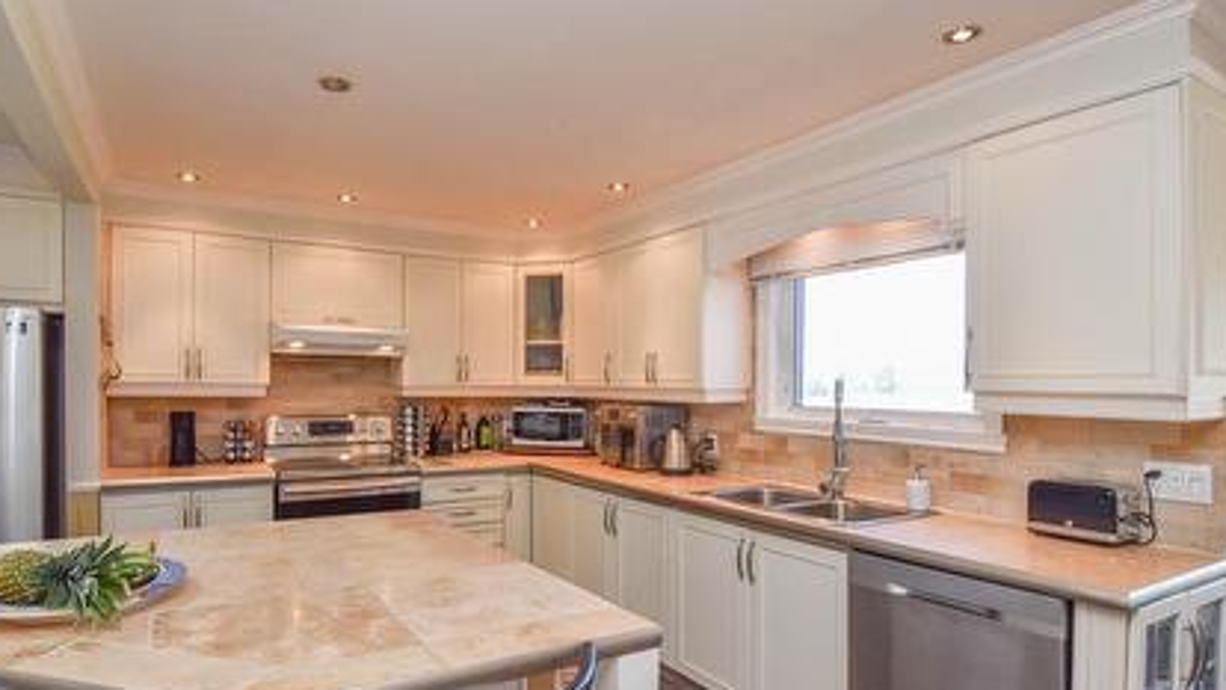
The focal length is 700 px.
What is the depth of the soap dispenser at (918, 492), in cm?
259.8
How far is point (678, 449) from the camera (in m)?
3.60
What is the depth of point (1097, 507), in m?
2.05
